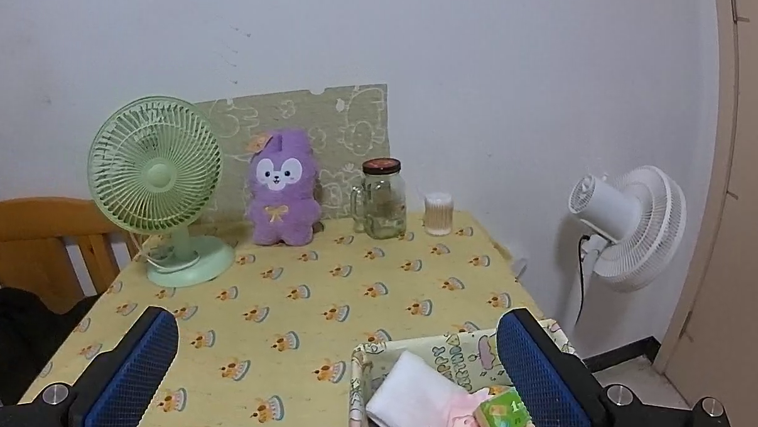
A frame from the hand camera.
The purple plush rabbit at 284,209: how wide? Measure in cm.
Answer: 12.5 cm
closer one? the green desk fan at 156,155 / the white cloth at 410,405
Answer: the white cloth
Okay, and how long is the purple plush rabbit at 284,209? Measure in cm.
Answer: 22.0 cm
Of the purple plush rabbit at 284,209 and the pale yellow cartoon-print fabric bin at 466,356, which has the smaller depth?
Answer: the pale yellow cartoon-print fabric bin
